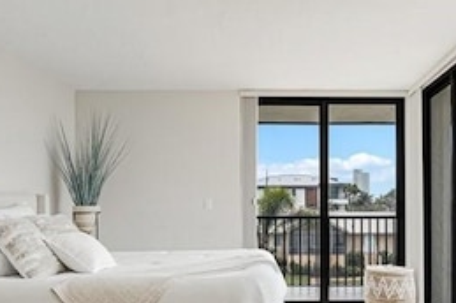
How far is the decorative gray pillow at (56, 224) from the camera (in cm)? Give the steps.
Edge pixels: (31, 218), (80, 230)
Actual size ≈ 29.6 cm
Size in the image = √((80 - 31)² + (230 - 218)²) = 50 px
Focal length ≈ 570 px
Distance from the camera = focal length × actual size / size in the image = 570 × 29.6 / 50 = 337.4 cm
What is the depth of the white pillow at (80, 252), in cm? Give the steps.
Edge pixels: (45, 234), (115, 265)
Actual size ≈ 42.1 cm
Size in the image = √((115 - 45)² + (265 - 234)²) = 77 px
Distance from the camera = focal length × actual size / size in the image = 570 × 42.1 / 77 = 311.6 cm
